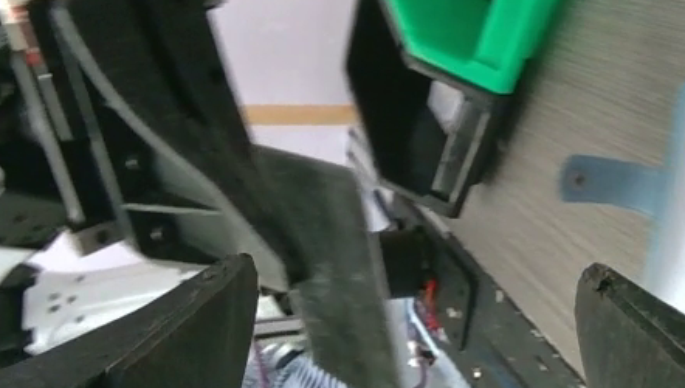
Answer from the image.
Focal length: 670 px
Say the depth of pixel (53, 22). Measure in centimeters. 23.9 centimeters
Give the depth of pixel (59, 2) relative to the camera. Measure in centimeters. 23.2 centimeters
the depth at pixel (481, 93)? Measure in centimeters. 42.1 centimeters
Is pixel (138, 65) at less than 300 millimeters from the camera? yes
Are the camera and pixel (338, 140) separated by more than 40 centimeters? yes
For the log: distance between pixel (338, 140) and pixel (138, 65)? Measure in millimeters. 665 millimeters
